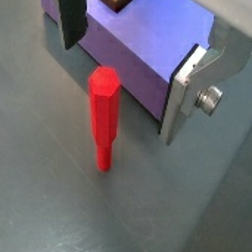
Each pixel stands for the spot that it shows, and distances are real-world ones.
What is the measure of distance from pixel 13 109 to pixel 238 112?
0.27m

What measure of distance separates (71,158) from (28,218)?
6.2 cm

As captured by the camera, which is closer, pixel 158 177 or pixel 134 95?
pixel 158 177

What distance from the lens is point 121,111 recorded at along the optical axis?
0.905 feet

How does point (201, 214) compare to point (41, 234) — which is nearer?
point (41, 234)

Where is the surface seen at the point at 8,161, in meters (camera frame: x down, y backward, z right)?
(0.029, -0.236, -0.127)

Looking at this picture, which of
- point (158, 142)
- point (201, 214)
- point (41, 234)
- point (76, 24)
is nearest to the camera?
point (76, 24)

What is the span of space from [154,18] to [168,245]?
18.3 cm

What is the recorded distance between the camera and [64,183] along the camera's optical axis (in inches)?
9.15

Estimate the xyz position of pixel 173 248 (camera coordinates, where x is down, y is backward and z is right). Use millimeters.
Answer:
(85, -217, 43)

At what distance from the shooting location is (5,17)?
331mm

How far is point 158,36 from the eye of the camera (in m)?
0.26

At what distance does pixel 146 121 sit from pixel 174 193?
70 mm

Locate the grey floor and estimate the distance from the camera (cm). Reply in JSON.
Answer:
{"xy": [53, 232], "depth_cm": 21.2}

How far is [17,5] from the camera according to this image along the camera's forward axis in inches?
13.51

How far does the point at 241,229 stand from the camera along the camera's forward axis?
19.5 centimetres

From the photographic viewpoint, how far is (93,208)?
8.86 inches

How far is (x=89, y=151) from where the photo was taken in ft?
0.82
